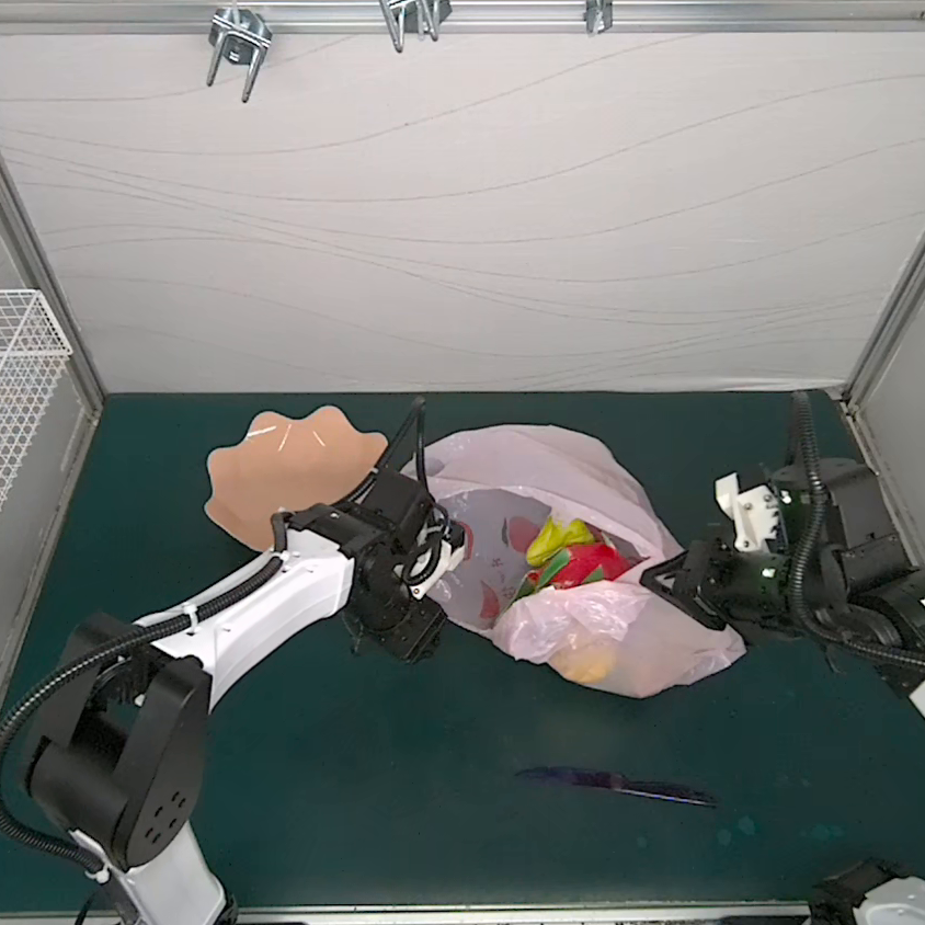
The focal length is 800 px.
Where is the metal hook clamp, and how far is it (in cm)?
(415, 1), 79.3 cm
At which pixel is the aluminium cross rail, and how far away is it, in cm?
(374, 7), 68.9 cm
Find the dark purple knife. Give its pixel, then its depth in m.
(640, 787), 0.872 m
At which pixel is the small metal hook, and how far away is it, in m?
(598, 7), 0.809 m
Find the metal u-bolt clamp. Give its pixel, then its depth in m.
(240, 32), 0.808 m
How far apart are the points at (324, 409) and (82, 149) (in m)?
0.44
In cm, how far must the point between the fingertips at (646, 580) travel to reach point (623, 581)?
2.2
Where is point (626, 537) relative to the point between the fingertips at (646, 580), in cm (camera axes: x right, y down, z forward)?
-1.4, -3.8, 2.0
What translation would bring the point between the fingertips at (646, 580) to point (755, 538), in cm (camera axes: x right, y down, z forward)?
7.7, -4.4, -6.5
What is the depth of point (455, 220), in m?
1.04
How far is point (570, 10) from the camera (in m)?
0.81
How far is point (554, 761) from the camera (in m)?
0.89
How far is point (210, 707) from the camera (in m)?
0.47
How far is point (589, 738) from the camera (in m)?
0.91
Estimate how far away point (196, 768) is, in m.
0.49
